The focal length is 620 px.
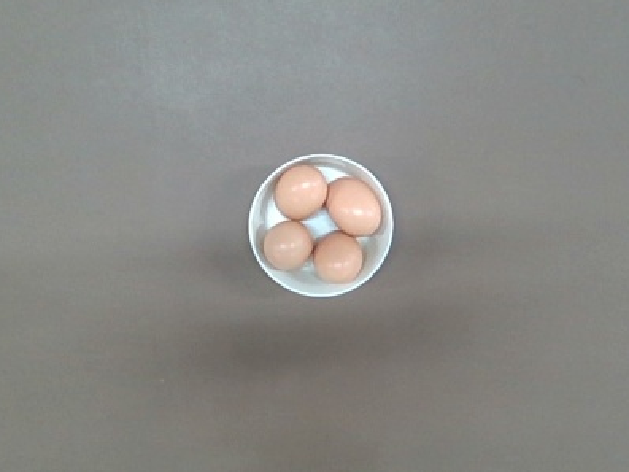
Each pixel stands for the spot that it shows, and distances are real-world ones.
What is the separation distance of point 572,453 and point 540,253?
21.0cm

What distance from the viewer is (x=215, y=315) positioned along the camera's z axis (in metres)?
0.568

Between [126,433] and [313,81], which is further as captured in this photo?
[126,433]

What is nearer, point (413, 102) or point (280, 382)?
point (413, 102)

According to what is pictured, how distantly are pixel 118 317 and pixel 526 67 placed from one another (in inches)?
16.79

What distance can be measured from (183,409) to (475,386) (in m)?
0.283

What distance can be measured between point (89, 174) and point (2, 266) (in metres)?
0.121

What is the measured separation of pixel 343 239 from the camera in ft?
1.701

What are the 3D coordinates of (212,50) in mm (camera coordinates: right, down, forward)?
(-87, -157, 527)

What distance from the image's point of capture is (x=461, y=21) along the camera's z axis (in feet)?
1.743

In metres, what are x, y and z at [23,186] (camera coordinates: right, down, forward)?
(-0.260, -0.044, 0.541)

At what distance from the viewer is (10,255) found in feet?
1.808

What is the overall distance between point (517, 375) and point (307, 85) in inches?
13.23

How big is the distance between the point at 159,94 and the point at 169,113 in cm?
1.8

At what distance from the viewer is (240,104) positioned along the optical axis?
53.6 centimetres

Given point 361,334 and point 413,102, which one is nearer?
point 413,102

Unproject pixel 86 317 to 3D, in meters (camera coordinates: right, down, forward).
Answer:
(-0.213, 0.076, 0.563)

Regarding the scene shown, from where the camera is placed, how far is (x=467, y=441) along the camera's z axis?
0.600 metres

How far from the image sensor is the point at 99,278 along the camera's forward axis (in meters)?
0.558

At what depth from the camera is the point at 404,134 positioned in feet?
1.790

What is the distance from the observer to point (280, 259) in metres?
0.506
